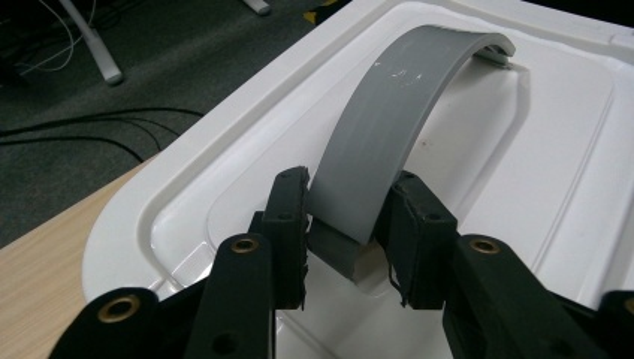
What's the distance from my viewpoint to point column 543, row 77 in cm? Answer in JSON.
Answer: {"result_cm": 21.9}
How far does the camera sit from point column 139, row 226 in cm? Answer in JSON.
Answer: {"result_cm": 17.0}
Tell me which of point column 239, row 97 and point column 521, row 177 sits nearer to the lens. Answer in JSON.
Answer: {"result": "point column 521, row 177"}
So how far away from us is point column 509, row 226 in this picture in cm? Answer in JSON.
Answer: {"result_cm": 16.5}
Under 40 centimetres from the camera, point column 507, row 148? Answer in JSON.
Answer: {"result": true}
